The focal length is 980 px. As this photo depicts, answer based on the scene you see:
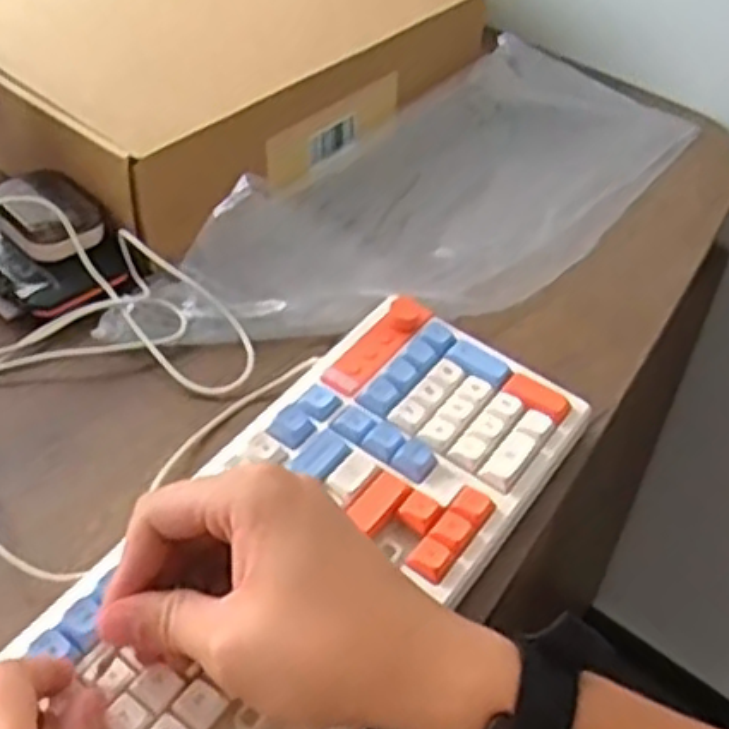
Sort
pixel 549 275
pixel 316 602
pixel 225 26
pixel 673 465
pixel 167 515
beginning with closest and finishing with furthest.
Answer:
pixel 316 602 < pixel 167 515 < pixel 549 275 < pixel 225 26 < pixel 673 465

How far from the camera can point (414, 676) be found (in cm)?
34.4

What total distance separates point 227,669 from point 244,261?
282mm

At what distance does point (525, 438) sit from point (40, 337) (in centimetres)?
29.2

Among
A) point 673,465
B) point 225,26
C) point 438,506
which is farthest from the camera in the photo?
point 673,465

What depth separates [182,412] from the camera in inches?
22.20

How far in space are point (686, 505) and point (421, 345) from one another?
2.347 ft

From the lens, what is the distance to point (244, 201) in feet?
1.812

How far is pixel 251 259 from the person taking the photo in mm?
578

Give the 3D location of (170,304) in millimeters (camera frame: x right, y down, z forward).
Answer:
(-122, -38, 618)

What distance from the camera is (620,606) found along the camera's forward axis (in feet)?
4.226

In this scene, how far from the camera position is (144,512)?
1.287 ft

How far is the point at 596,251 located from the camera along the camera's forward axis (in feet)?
2.248

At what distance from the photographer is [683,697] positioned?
1.257 meters

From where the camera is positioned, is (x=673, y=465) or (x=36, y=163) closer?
(x=36, y=163)

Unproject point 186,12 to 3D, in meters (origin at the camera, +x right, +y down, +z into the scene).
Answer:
(-0.134, -0.265, 0.737)

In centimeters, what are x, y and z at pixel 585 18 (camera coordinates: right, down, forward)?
(22.3, -34.9, 97.8)

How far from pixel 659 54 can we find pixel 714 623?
0.700m

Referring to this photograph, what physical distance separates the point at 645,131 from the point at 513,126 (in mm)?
109

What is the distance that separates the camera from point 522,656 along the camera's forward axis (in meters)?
0.356

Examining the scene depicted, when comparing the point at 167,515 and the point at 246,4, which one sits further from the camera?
the point at 246,4

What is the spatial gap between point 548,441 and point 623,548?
78.2 cm

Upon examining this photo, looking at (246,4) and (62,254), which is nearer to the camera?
(62,254)
